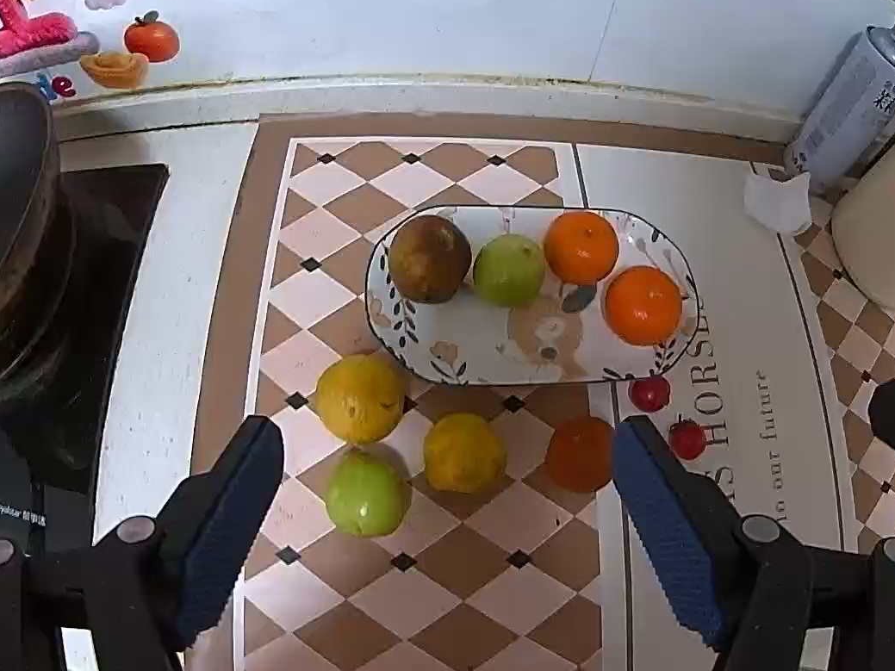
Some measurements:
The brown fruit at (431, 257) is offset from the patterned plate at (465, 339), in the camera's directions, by 0.026 m left, 0.063 m up and 0.031 m back.
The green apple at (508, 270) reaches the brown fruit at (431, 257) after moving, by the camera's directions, 0.056 m left, 0.009 m up and 0.003 m back.
